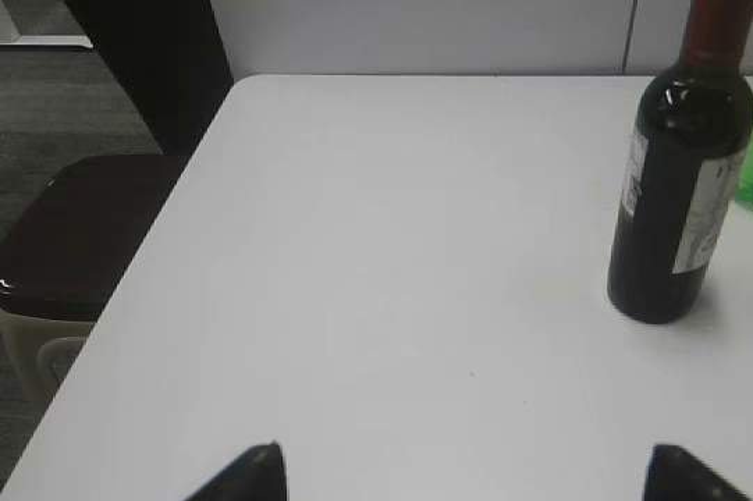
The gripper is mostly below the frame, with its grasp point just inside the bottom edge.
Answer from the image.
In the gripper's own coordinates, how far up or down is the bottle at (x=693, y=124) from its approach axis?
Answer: up by 41mm
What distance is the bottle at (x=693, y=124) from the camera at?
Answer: 334mm
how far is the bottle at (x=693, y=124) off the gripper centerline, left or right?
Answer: right by 115mm
